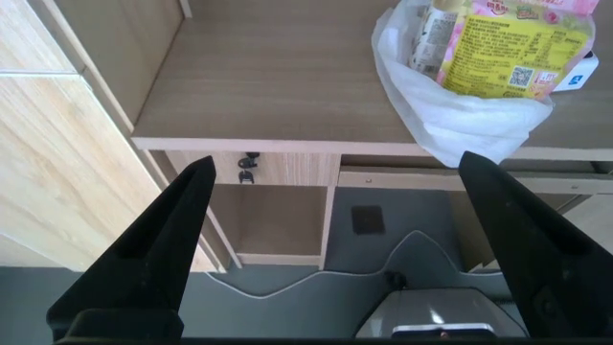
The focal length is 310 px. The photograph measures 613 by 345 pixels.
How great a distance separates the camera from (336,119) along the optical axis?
48.9 cm

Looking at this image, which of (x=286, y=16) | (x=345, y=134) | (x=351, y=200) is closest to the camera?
(x=345, y=134)

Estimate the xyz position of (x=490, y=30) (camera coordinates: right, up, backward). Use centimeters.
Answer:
(23.0, 18.7, -39.2)

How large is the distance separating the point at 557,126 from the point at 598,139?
5.7 centimetres

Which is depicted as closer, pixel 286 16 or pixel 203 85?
pixel 203 85

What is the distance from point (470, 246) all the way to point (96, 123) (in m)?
1.07

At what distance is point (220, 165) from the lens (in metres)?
0.52

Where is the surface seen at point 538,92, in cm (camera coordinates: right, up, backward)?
(31.7, 11.9, -43.0)

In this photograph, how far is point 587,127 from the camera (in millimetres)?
497

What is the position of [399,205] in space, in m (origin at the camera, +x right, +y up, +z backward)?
(0.349, -0.100, -1.191)

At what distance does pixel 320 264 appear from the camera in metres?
1.00

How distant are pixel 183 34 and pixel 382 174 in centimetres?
46.9

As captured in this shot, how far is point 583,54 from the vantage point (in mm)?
401

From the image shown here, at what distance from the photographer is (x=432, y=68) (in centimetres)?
52.5

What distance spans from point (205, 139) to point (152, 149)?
0.290 ft

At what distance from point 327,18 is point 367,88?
0.23m

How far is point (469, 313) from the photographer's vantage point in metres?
0.80

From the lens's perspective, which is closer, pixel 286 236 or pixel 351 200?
pixel 286 236

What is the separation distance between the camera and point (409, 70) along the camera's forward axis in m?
0.44

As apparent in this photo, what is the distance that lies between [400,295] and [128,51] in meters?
0.84

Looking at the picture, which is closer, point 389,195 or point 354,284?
point 354,284

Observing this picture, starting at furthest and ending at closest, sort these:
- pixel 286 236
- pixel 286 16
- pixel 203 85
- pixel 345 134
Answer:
pixel 286 236 → pixel 286 16 → pixel 203 85 → pixel 345 134

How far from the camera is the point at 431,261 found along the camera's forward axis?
1.07 metres
